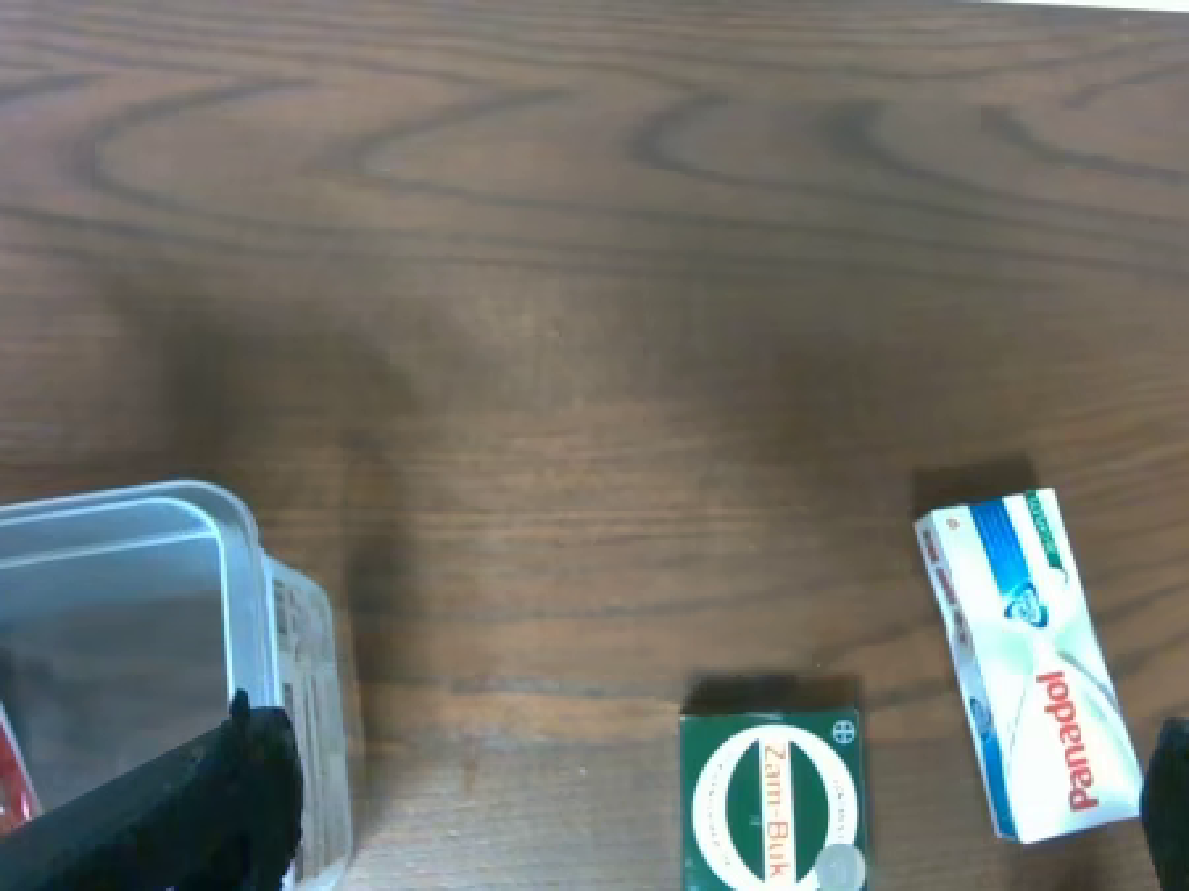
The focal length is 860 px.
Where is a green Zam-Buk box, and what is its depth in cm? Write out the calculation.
Pixel: (771, 763)
Edge pixels: (685, 814), (867, 807)
Size in the image = sqrt((867 - 685)^2 + (814 - 807)^2) = 182 px
Physical size: about 6.2 cm
Depth = focal length * physical size / size in the image = 860 * 6.2 / 182 = 29.3 cm
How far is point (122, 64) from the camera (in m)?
0.369
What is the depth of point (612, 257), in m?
0.365
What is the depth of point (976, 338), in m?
0.371
